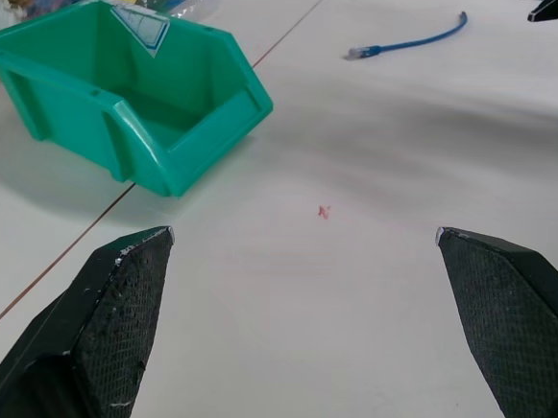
Q1. Camera-wise, the surface at 183,171 or the surface at 303,139, which is closer?
A1. the surface at 183,171

Q2. In three-dimensional space, how far apart are the surface at 303,139 and the surface at 356,133 in cm? A rough figure will do. Spell it out.
A2. five centimetres

Q3. quick q: the surface at 230,81 under 18 centimetres from the cam? Answer yes or no.
A3. no

Q4. From where this photo was taken, how far away is the surface at 356,133 in cm? A rough figure will do. Spell it out.
A4. thirty-two centimetres

Q5. Along the viewing direction, how far away is the surface at 423,145 in cm? A rough figure will do. Spell it out.
A5. thirty-two centimetres

